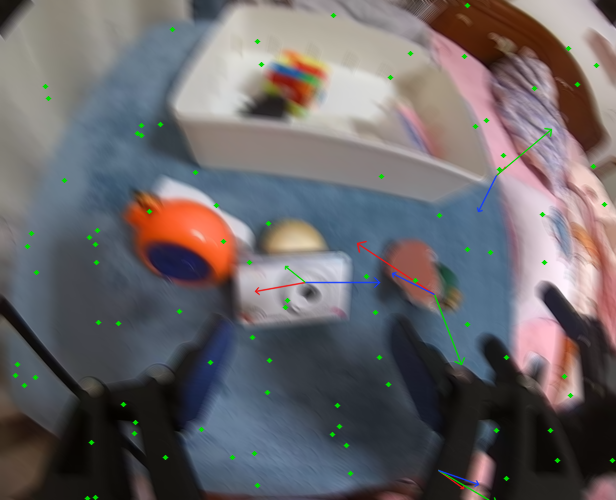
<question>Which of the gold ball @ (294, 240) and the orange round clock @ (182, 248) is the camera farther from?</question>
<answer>the gold ball</answer>
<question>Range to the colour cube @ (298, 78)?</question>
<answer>23.2 centimeters</answer>
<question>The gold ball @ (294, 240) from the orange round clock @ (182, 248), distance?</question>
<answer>9.4 centimeters</answer>
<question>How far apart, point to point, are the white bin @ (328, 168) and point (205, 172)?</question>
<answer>12.0 centimeters</answer>
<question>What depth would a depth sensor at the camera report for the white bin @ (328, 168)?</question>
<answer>23.2 centimeters</answer>
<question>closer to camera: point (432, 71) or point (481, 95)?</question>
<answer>point (432, 71)</answer>
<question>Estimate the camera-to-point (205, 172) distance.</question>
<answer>23.7 centimeters</answer>
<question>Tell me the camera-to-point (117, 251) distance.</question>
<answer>19.7 centimeters</answer>
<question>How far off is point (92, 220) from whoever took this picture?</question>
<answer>19.6 centimeters</answer>
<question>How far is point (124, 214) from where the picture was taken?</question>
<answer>20.7 centimeters</answer>
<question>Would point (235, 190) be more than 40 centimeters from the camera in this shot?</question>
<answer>no</answer>
